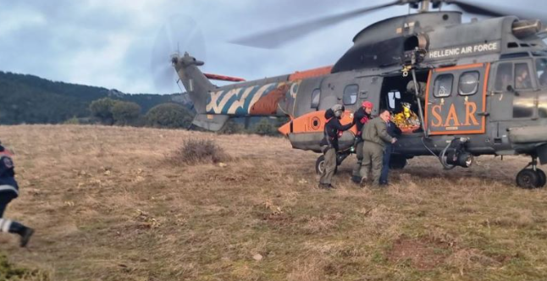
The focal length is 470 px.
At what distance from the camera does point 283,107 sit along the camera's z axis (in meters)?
14.3

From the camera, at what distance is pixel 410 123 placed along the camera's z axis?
1197 cm

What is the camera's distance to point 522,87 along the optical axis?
9273 mm

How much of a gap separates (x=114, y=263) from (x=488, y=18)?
31.8 feet

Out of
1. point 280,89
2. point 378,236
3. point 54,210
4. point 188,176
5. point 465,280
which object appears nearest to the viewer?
point 465,280

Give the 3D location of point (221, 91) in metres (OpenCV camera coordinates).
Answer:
(-1.83, -1.73, 16.69)

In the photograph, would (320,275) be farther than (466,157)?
No

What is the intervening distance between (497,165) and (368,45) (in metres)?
7.05

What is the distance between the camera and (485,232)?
6.13 meters

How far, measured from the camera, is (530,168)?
10037 millimetres

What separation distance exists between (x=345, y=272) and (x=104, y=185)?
6918mm

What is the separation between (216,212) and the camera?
25.9 feet

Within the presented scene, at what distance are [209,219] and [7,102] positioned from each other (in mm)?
3362

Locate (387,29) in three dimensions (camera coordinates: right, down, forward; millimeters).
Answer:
(2881, -2812, 11676)

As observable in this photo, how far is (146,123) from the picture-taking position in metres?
44.2

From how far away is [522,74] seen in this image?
30.5ft

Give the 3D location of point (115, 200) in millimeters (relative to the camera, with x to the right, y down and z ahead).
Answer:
(-2868, 1085, 8708)

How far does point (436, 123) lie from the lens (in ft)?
34.3

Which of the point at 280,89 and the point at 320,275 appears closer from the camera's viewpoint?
the point at 320,275

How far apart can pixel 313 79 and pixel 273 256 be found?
330 inches

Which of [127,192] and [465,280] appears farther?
[127,192]

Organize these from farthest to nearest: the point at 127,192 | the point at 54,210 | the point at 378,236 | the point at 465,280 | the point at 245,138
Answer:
1. the point at 245,138
2. the point at 127,192
3. the point at 54,210
4. the point at 378,236
5. the point at 465,280

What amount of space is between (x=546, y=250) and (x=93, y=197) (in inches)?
293
